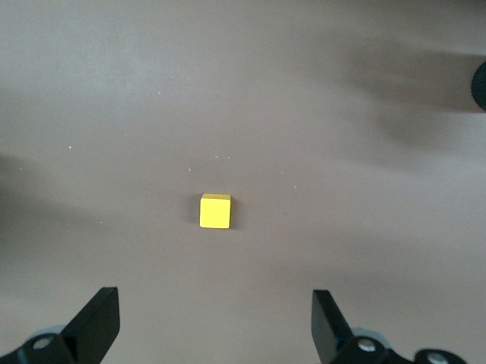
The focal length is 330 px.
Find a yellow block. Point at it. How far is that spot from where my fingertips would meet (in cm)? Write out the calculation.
Where the fingertips would meet: pixel (218, 298), depth ≈ 16.4 cm
Yellow block: pixel (214, 210), depth ≈ 55.6 cm
Forward = object depth - fingertip depth = 55.6 - 16.4 = 39.2 cm
Right of the fingertips ≈ -3.2 cm
Down from the fingertips ≈ -0.5 cm
Straight-line distance = sqrt(forward^2 + right^2 + down^2) = sqrt(39.2^2 + (-3.2)^2 + (-0.5)^2) = 39.3 cm
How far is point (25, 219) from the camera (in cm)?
61.4
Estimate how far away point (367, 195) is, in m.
0.593
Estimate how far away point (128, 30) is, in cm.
56.2
